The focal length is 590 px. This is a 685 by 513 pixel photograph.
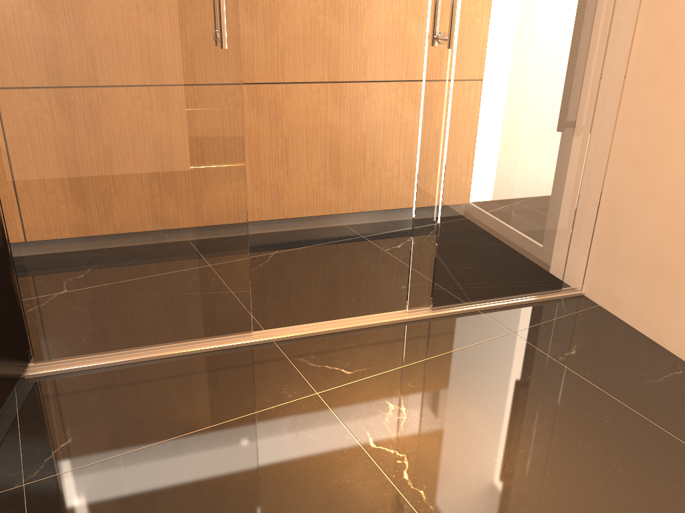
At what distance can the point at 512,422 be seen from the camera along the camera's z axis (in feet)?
6.98

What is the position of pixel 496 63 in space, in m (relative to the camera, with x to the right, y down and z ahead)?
(0.63, -0.79, 2.43)

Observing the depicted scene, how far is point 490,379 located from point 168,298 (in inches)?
52.5

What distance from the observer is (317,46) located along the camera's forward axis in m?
3.40

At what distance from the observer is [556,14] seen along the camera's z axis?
7.98 ft

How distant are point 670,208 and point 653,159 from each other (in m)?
0.23

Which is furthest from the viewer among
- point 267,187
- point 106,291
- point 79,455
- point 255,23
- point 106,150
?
point 267,187

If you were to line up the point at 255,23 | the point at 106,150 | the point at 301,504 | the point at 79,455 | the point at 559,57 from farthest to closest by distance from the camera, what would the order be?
the point at 255,23 > the point at 559,57 > the point at 106,150 > the point at 79,455 > the point at 301,504

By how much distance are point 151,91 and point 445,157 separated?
1.21 meters

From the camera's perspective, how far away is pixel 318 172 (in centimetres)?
370

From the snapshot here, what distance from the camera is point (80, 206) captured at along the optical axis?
2159 mm

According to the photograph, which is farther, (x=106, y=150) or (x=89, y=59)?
(x=106, y=150)

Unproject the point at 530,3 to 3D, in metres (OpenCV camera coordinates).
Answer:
(0.75, -1.02, 2.38)

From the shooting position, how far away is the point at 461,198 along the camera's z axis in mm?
2630

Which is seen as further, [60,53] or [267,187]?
[267,187]

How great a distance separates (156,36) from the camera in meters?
2.02

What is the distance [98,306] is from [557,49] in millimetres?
2155

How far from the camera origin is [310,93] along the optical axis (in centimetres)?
349

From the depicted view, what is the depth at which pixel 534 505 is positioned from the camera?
5.83ft

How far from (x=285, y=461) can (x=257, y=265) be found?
1.56m

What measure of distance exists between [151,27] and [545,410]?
1953mm

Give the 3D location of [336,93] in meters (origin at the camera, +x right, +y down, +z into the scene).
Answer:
(-0.04, -0.98, 3.54)

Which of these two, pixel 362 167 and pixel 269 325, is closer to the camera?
pixel 269 325
